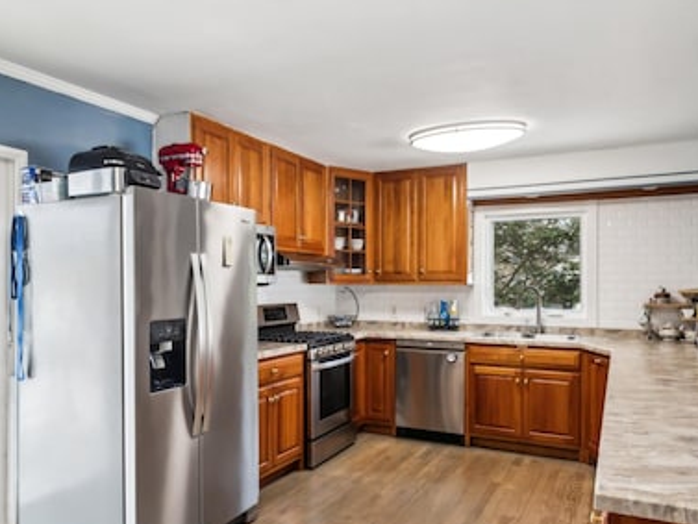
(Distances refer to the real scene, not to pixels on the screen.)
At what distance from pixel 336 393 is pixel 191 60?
8.38 feet

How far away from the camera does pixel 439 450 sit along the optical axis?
430 centimetres

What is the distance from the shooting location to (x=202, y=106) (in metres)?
3.37

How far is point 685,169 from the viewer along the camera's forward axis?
162 inches

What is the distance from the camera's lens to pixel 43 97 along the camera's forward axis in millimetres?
2907

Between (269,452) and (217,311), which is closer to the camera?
(217,311)

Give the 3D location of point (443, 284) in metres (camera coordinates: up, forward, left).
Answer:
(-0.21, 5.03, -0.85)

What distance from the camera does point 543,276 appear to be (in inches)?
192

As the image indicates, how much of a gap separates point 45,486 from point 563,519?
267cm

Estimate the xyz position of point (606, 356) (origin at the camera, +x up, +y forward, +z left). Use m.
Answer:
(-0.65, 3.76, -1.75)

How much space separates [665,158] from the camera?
4.19 metres

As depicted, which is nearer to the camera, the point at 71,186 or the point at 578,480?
the point at 71,186

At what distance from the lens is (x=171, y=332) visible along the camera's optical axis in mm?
2559

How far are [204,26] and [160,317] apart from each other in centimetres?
124

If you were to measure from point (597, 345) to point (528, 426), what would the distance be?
812 millimetres

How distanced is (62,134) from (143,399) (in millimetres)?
1537

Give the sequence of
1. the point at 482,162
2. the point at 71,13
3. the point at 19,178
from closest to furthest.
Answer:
the point at 71,13 < the point at 19,178 < the point at 482,162

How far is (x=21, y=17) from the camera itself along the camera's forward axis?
2.26 m

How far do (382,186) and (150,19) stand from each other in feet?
10.3

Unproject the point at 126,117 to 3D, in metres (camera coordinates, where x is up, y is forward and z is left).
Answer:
(0.85, 3.39, 1.32)

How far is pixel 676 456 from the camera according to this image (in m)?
1.32

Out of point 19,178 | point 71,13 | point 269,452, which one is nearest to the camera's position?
point 71,13

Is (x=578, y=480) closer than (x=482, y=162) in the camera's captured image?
Yes
